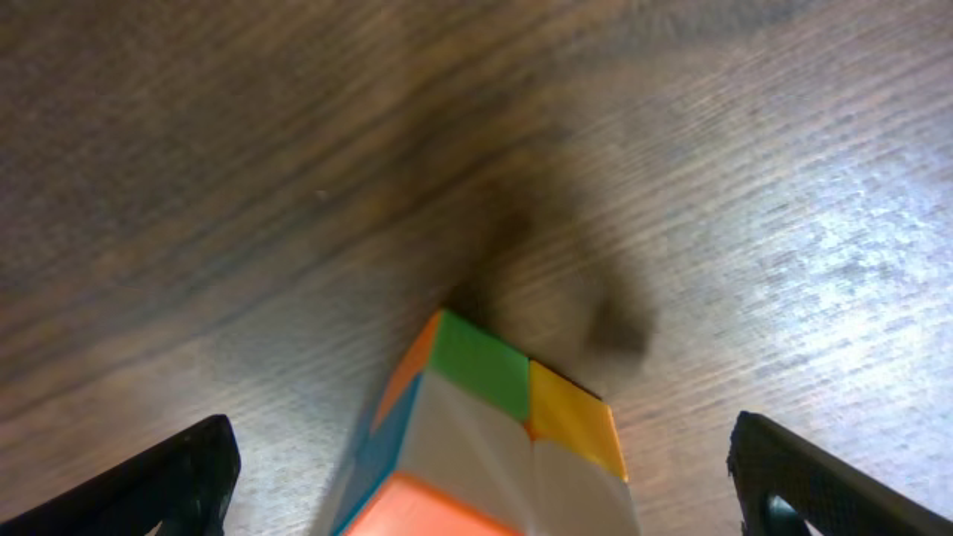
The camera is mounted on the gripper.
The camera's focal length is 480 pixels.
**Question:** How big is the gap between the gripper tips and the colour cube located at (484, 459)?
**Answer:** 11 mm.

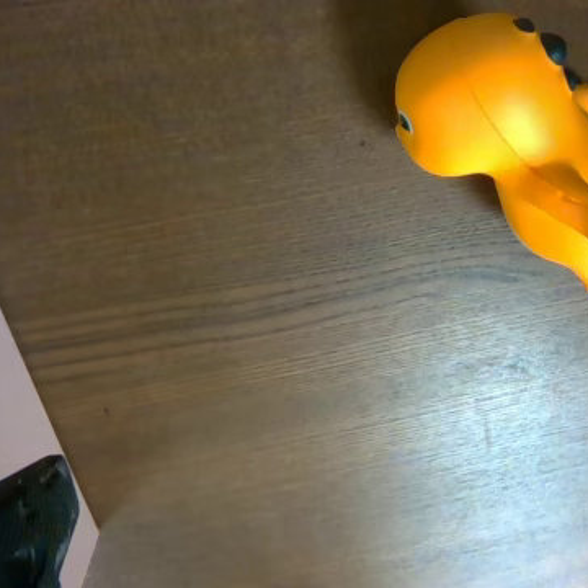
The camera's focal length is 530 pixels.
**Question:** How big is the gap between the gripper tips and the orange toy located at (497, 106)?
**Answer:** 160 mm.

